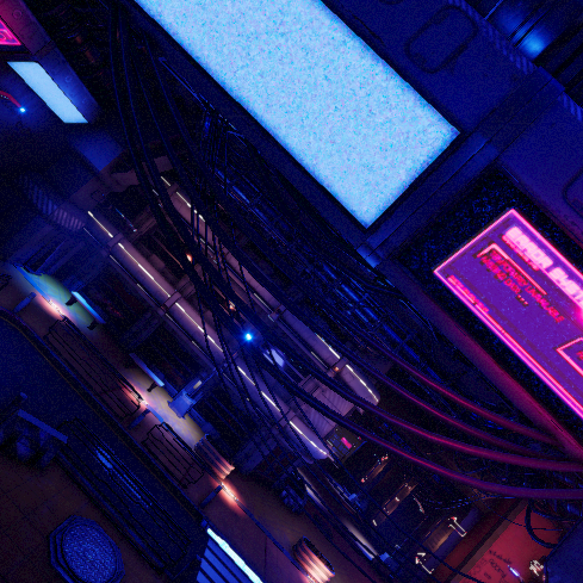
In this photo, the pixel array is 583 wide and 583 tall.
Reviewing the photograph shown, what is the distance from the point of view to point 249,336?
21460 millimetres

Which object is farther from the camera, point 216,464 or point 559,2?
point 216,464

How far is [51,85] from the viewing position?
56.3 feet

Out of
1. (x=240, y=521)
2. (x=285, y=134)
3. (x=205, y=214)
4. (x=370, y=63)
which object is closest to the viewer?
(x=370, y=63)

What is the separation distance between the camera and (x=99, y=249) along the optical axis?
76.1ft

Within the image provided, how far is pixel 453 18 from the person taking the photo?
3.73m

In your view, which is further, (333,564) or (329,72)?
(333,564)

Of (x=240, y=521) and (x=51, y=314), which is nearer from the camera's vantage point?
(x=240, y=521)

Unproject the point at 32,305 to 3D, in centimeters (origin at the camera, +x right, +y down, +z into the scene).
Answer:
(-1196, 67, 1734)

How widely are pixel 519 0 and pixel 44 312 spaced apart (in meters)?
20.0

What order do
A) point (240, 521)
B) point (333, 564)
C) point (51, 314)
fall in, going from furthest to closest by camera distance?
1. point (333, 564)
2. point (51, 314)
3. point (240, 521)

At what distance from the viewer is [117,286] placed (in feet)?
78.5

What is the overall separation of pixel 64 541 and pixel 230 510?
390 inches

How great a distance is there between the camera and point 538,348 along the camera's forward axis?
13.6ft

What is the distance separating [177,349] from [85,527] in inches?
573

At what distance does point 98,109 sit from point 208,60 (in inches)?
742

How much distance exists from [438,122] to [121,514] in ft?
39.7

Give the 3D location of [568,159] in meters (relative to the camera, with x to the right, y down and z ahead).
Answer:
(2.54, -1.22, 3.60)

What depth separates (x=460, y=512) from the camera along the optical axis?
31902mm

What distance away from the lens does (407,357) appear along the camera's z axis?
16.2 metres

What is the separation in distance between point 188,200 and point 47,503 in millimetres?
18056

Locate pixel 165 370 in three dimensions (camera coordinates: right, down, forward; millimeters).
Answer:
(-7873, 4904, 23411)

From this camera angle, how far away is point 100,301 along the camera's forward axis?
2375cm
